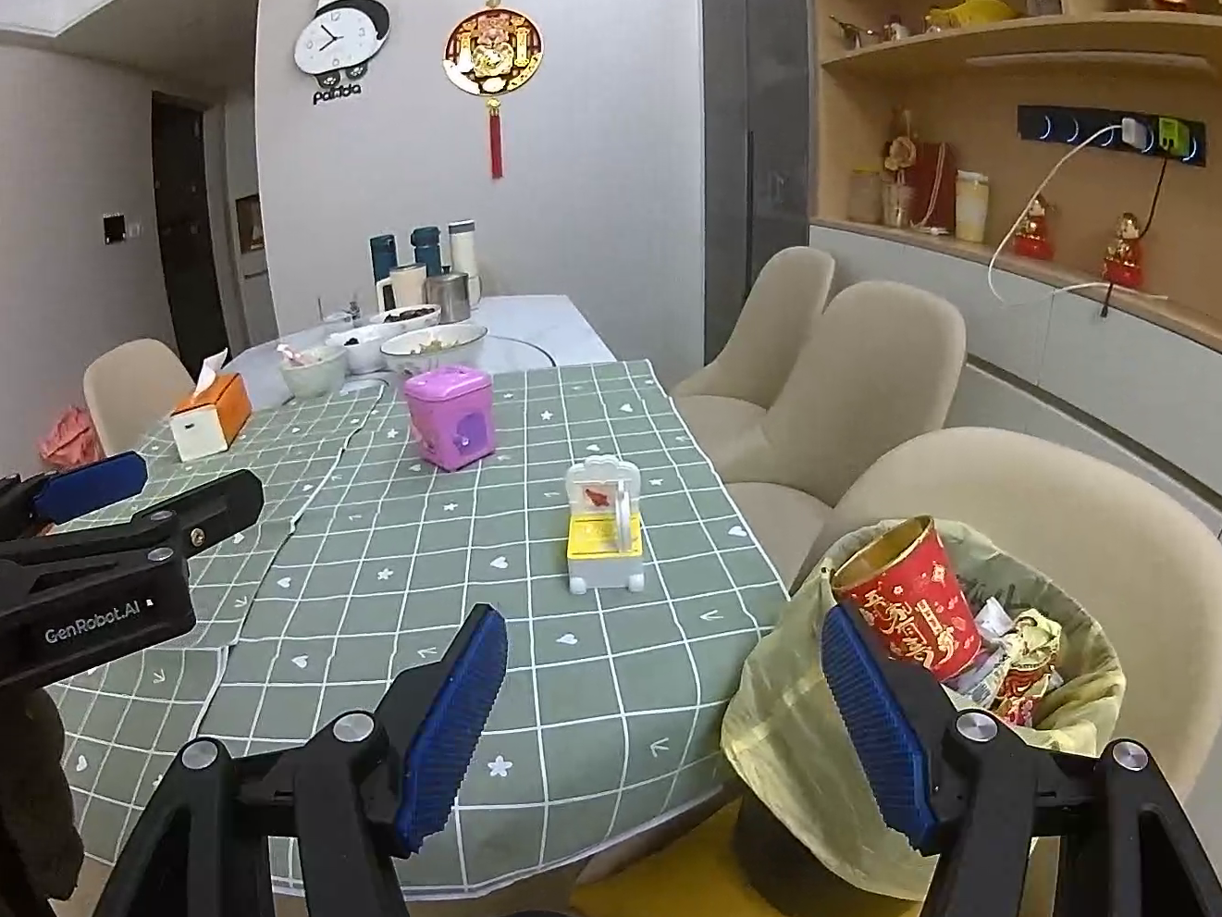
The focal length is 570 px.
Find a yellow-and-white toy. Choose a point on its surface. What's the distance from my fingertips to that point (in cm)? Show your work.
Where the fingertips would meet: pixel (669, 626), depth ≈ 12.9 cm
Yellow-and-white toy: pixel (605, 532), depth ≈ 42.9 cm
Ahead = object depth − fingertip depth = 42.9 − 12.9 = 30.0 cm
Right of the fingertips ≈ -4.6 cm
Down from the fingertips ≈ 1.2 cm
Distance = √(ahead² + right² + down²) = √(30.0² + (-4.6)² + 1.2²) = 30.4 cm
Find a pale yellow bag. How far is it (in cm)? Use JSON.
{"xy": [801, 741], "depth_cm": 28.2}
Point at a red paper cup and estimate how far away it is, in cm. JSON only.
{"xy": [913, 606], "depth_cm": 28.3}
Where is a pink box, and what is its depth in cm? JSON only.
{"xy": [450, 421], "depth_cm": 54.4}
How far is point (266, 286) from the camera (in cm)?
347.3
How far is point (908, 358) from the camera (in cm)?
88.8
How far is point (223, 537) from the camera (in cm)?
13.1
